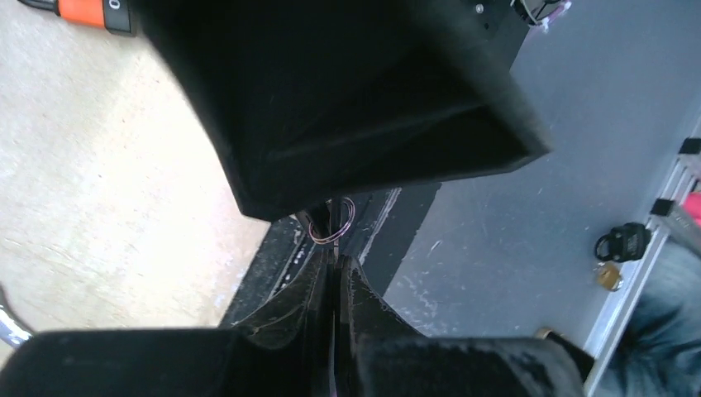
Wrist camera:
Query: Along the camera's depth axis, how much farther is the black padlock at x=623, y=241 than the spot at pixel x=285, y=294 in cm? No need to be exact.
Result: 43 centimetres.
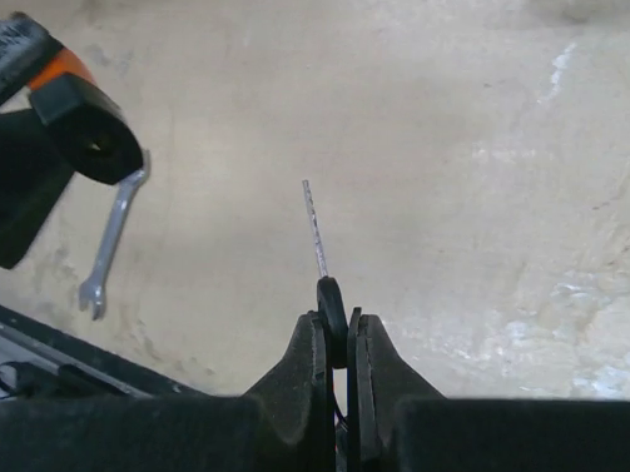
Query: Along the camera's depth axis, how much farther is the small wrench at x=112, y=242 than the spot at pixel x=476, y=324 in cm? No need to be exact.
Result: 19 centimetres.
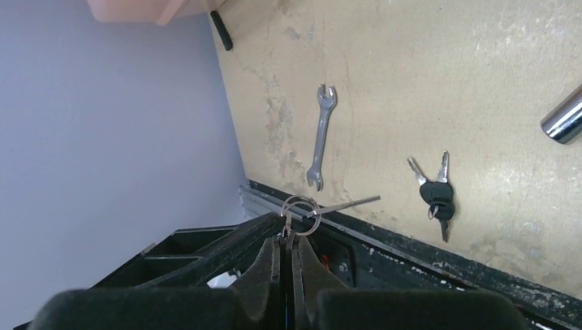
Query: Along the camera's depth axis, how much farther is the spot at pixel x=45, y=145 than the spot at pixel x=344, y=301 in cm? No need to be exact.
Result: 58 centimetres.
